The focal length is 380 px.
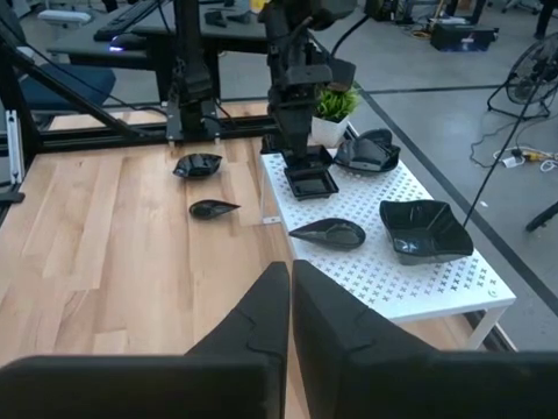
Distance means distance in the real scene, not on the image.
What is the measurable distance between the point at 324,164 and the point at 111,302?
374mm

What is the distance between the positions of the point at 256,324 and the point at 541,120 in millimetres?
3665

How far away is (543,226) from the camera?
2.080m

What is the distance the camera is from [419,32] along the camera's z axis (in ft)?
14.802

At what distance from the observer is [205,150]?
85.5 cm

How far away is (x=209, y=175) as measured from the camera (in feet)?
2.502

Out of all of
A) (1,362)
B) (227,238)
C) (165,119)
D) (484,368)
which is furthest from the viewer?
(165,119)

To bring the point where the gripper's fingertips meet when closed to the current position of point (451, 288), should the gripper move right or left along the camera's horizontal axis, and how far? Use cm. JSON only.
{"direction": "right", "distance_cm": 18.4}

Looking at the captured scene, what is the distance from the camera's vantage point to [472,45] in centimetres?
407.3

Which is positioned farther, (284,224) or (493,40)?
(493,40)

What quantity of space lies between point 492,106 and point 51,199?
11.041 ft

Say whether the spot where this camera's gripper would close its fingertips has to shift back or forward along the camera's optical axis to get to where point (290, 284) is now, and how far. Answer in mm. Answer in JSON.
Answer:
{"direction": "back", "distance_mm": 22}

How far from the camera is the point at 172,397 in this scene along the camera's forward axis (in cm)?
3.4

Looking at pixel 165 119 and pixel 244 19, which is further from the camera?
pixel 244 19

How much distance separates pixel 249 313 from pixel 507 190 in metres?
2.636

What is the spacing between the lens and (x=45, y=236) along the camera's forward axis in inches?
24.62

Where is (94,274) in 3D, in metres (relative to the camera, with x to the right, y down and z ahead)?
(-0.291, 0.102, 0.573)

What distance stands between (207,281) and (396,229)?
11.56 inches

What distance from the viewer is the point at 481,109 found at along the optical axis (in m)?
3.115

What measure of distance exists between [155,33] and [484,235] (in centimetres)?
181.7

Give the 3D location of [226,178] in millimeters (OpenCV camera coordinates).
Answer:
(-111, -64, 778)

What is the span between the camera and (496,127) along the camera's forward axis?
2.906m

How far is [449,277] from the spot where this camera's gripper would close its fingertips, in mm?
375

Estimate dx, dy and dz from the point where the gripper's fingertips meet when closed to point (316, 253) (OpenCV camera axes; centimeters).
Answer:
(4.0, 3.2, 33.8)

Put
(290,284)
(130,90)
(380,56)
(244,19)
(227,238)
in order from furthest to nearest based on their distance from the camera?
(380,56) → (130,90) → (244,19) → (227,238) → (290,284)

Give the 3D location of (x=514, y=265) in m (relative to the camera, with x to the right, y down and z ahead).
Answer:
(1.124, 0.271, 1.861)
